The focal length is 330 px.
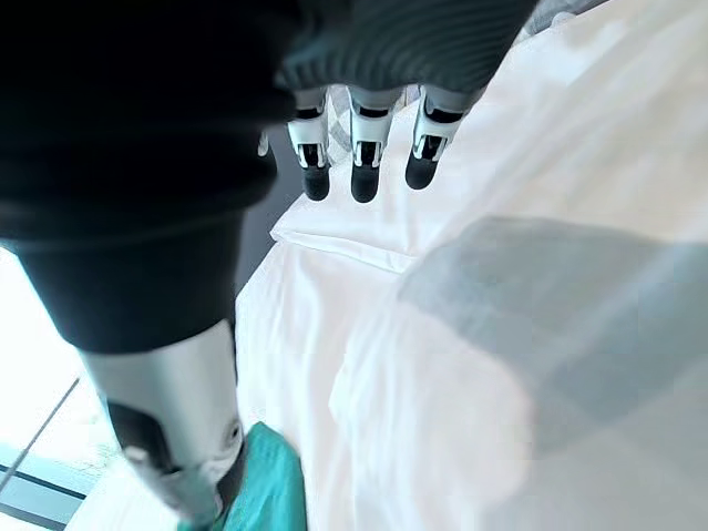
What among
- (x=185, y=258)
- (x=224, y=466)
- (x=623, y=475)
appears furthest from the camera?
(x=623, y=475)

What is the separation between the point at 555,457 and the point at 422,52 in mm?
181

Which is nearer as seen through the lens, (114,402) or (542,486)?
(114,402)

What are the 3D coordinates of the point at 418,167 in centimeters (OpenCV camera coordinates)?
(3.5, -5.3, 18.6)

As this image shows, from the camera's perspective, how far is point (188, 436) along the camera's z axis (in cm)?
7.1

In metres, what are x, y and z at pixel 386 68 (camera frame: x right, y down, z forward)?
(0.007, -0.043, 0.075)

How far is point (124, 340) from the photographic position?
60mm

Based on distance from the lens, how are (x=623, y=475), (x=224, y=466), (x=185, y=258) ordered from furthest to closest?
1. (x=623, y=475)
2. (x=224, y=466)
3. (x=185, y=258)

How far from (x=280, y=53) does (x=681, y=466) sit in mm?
199

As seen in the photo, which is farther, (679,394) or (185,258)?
(679,394)

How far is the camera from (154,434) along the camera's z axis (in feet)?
0.225

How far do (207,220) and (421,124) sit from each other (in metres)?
0.137

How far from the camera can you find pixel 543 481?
0.157 metres

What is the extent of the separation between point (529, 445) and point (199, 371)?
0.170 metres

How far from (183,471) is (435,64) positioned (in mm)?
109

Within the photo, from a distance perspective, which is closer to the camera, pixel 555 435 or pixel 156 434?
pixel 156 434

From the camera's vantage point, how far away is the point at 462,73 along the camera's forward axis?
0.267ft

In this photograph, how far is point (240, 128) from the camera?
0.180 feet

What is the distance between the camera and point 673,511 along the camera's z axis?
125 millimetres

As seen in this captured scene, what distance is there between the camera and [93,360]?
63mm

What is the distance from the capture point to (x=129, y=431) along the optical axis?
69mm

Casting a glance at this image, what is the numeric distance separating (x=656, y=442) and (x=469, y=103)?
0.161 m

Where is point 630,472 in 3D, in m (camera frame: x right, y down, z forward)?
(0.118, 0.088, 0.140)
